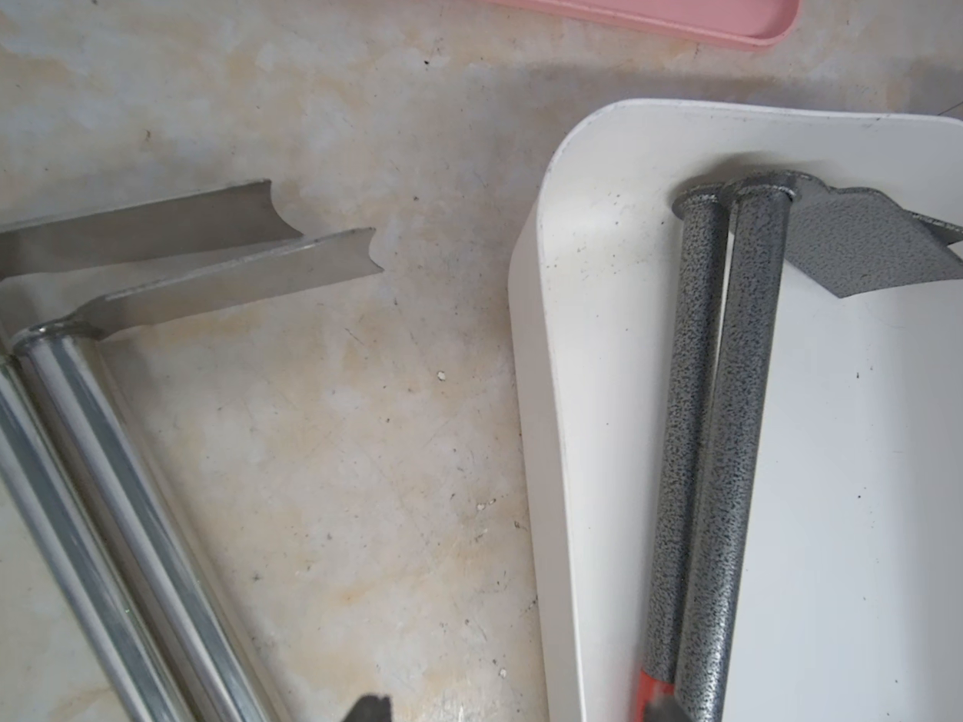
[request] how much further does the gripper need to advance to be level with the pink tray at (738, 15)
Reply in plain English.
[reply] The gripper's remaining advance to be level with the pink tray at (738, 15) is 29.5cm.
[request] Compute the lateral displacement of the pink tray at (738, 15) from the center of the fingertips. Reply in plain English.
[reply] The lateral move that lines the hand up with the pink tray at (738, 15) is 13.8cm to the right.
